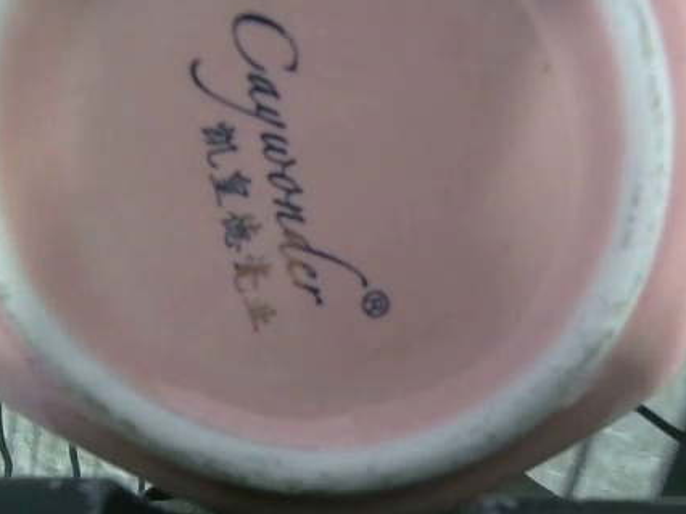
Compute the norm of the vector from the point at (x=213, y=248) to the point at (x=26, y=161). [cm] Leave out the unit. 1.7
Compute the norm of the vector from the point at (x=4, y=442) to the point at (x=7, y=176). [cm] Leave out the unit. 27.2
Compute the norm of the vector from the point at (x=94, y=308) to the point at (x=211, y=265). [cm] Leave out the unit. 1.1
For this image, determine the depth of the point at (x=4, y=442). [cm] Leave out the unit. 28.3
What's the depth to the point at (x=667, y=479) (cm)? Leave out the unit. 30.0
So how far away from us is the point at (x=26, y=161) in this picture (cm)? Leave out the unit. 5.6
